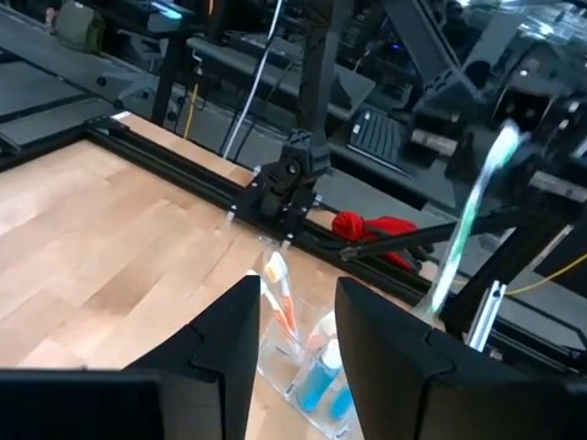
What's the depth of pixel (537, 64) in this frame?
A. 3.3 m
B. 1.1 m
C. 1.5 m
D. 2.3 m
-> A.
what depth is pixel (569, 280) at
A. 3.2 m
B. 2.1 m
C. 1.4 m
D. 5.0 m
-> A.
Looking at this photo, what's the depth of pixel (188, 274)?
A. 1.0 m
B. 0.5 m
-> B.
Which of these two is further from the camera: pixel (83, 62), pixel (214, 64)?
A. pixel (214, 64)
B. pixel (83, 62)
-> B.
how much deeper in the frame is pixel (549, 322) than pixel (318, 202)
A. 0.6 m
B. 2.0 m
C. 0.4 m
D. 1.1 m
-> B.
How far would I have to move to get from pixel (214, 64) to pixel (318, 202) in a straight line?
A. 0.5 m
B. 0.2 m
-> A.
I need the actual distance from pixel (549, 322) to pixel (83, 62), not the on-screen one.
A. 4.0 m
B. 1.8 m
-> A.
